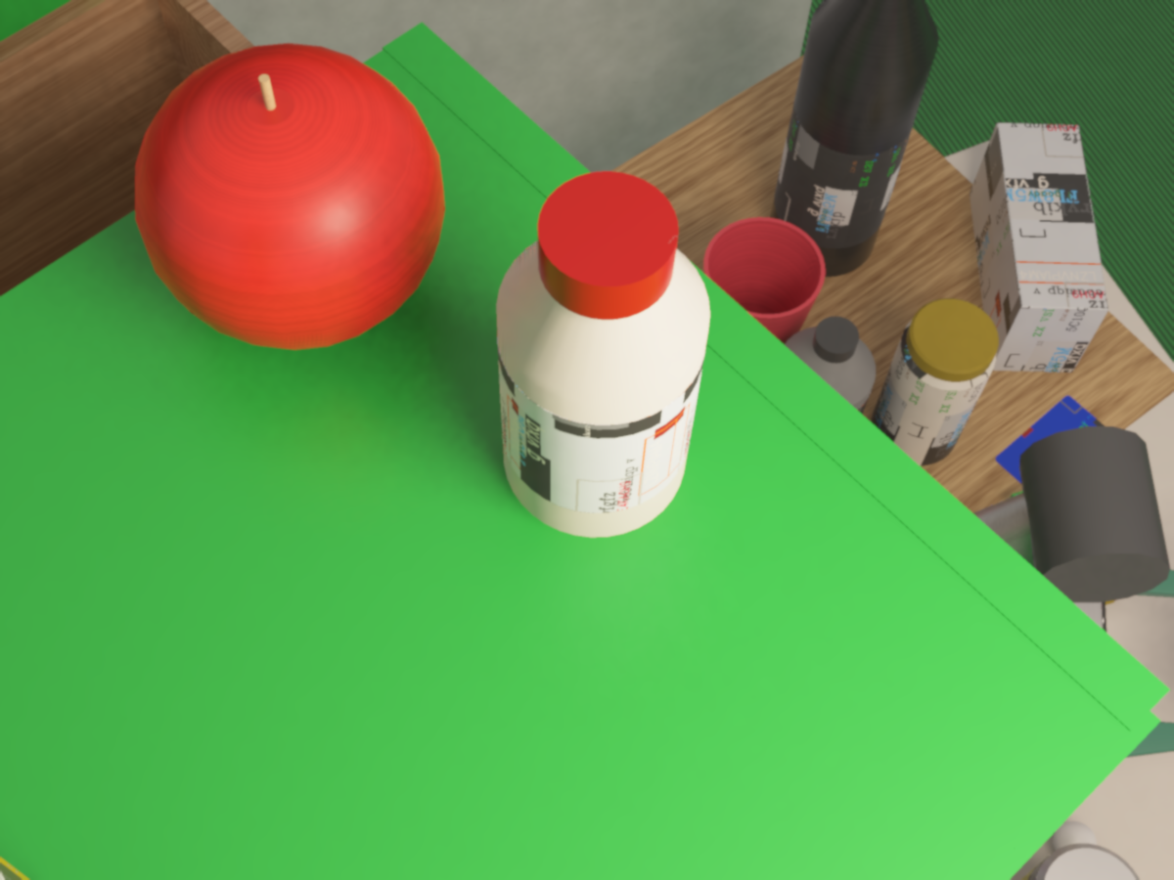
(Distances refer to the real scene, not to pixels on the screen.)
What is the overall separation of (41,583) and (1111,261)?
206.2 cm

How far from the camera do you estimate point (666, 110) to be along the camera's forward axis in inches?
65.36

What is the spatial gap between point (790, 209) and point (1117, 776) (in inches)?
18.76

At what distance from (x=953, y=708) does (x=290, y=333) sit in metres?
0.193

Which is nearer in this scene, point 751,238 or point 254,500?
point 254,500

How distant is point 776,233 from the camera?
3.794 feet

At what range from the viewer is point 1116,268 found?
2239 millimetres

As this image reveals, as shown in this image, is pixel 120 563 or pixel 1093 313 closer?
pixel 120 563

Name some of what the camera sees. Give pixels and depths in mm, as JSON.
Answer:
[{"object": "bottle", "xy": [600, 357], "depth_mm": 346}, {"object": "cup", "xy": [767, 272], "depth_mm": 1192}]

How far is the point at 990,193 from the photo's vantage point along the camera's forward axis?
48.79 inches

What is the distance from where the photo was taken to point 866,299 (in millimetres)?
1255

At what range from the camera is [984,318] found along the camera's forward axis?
1083mm

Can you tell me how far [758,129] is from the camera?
1333 millimetres

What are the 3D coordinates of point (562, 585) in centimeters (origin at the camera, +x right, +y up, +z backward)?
(-0.6, -3.8, -40.9)

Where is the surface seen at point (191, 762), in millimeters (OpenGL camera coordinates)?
(-97, -79, -385)

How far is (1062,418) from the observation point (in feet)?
3.960

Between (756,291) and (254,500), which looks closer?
(254,500)

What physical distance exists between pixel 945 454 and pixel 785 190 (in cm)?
23.5
